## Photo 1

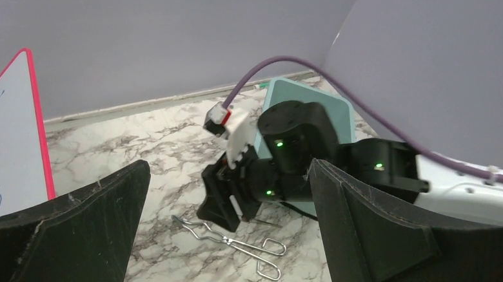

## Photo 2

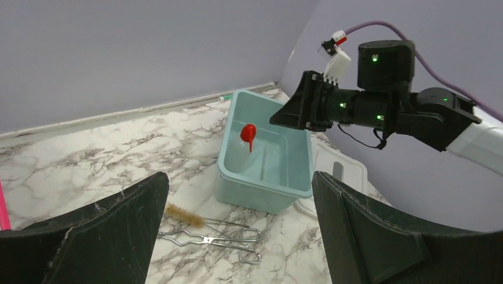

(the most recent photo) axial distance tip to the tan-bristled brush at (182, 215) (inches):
6.1
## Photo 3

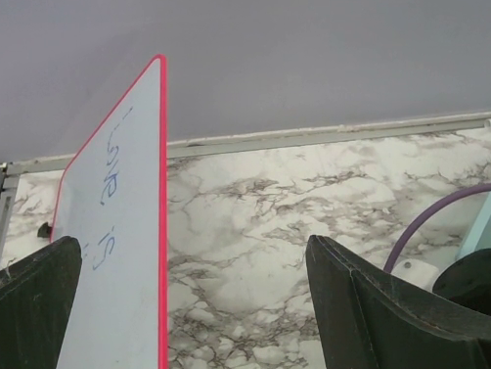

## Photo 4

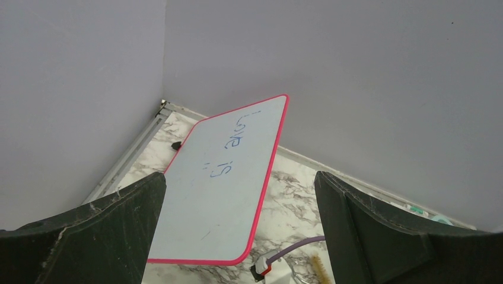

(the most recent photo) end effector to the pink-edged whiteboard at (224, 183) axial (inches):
6.6
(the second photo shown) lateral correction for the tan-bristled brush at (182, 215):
left
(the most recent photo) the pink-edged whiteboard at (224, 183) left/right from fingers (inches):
left 1.7
